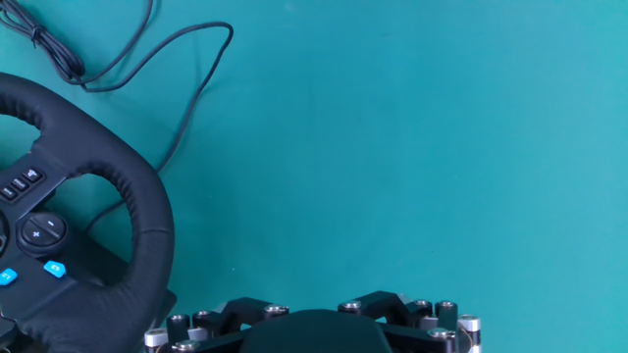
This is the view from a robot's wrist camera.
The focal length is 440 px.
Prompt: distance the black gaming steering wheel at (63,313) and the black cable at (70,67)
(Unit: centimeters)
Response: About 24.9cm apart.

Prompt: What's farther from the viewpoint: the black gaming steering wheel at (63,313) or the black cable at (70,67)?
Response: The black cable, by depth.

